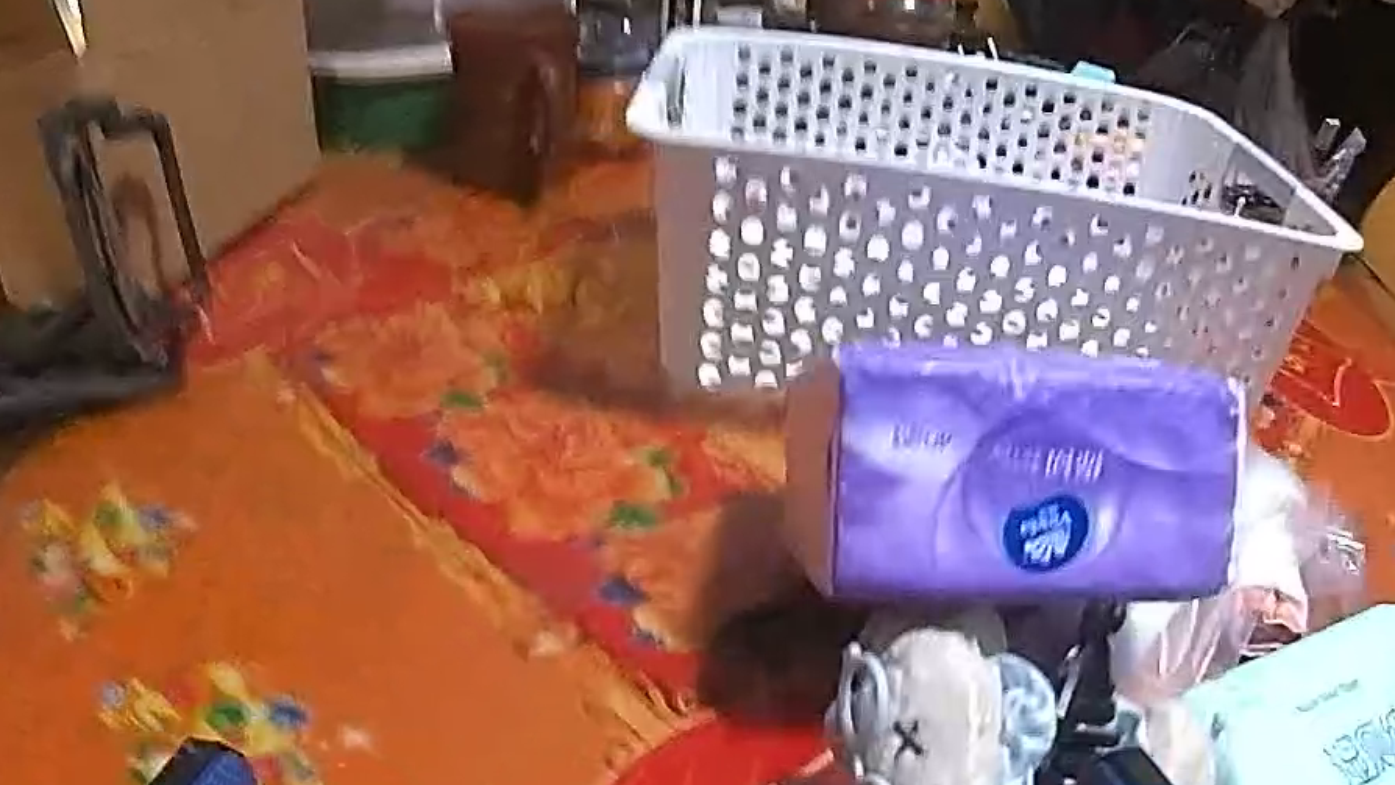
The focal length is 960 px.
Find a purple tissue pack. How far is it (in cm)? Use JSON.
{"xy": [1019, 500], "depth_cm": 23.6}
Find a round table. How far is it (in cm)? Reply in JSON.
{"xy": [317, 609], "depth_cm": 30.4}
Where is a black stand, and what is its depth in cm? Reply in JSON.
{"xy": [99, 297], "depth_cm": 35.3}
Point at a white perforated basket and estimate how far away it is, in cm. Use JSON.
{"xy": [972, 234], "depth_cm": 32.5}
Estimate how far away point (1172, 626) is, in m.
0.289
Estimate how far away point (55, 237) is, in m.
0.421
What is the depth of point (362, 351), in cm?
43.2
